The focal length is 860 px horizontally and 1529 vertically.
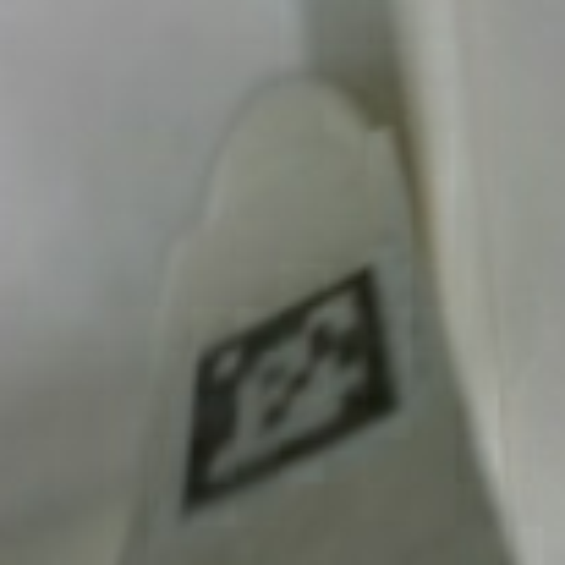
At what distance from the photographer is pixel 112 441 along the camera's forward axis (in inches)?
6.08

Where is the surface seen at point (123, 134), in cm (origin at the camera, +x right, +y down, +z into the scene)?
(-2.6, -1.4, 14.4)

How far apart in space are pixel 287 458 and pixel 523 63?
0.053 metres

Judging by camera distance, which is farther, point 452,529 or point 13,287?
point 13,287

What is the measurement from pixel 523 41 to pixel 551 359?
0.088ft

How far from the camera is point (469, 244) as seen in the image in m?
0.121

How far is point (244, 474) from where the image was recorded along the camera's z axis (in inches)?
3.25

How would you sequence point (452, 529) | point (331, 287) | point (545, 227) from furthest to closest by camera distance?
point (545, 227) → point (331, 287) → point (452, 529)

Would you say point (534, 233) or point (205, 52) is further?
point (205, 52)

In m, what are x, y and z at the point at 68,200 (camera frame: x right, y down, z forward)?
(-0.036, -0.008, 0.146)

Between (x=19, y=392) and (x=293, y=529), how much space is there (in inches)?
3.53

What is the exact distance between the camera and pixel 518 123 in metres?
0.118

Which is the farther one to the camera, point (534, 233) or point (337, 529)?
point (534, 233)

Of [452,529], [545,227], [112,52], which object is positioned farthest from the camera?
[112,52]

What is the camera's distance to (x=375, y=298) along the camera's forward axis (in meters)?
0.096

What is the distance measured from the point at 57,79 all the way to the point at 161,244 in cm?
2.3

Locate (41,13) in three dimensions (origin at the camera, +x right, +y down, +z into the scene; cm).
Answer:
(-3.9, -2.4, 14.0)

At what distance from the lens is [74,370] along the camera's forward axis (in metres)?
0.152

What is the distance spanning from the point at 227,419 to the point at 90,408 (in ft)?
0.230

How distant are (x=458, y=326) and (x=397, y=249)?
0.026 metres

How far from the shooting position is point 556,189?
0.119m

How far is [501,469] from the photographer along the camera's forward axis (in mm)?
128

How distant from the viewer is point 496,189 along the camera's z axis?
119 mm
